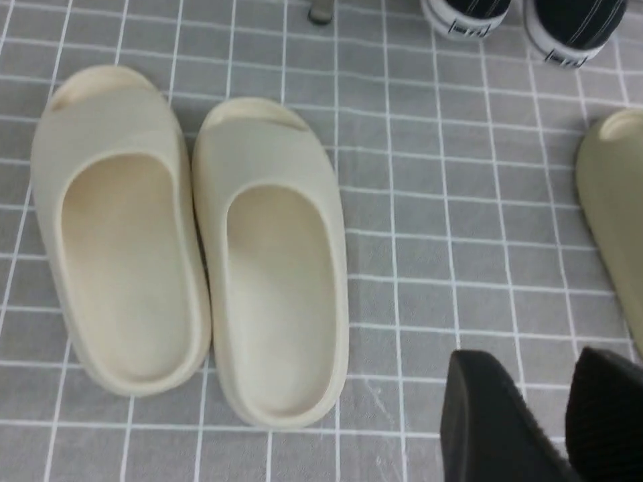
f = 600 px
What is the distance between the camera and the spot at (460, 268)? Approx. 50.1 cm
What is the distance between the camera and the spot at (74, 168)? Approx. 39.8 cm
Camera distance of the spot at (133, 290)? Approx. 43.1 cm
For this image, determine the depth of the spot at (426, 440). Approx. 44.2 cm
